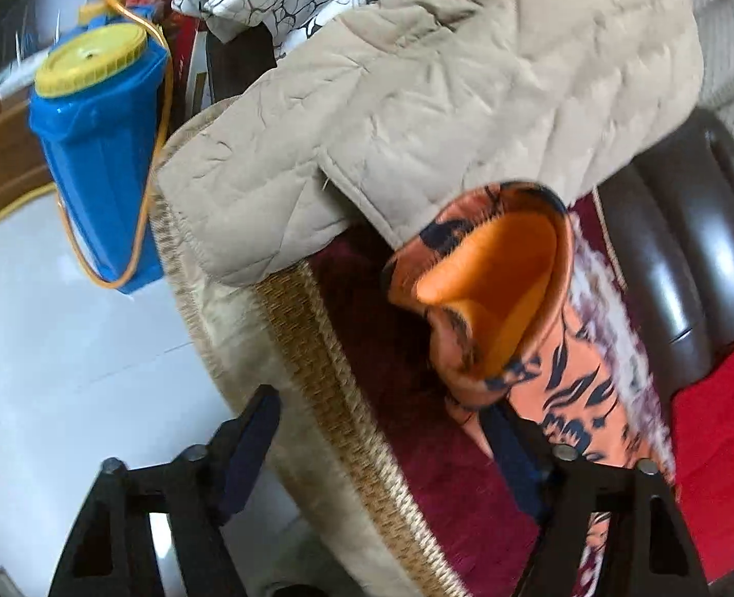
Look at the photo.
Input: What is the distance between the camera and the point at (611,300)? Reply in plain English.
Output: The point at (611,300) lies at roughly 29.5 cm from the camera.
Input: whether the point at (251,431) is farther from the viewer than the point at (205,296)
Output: No.
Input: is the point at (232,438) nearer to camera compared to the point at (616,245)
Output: Yes.
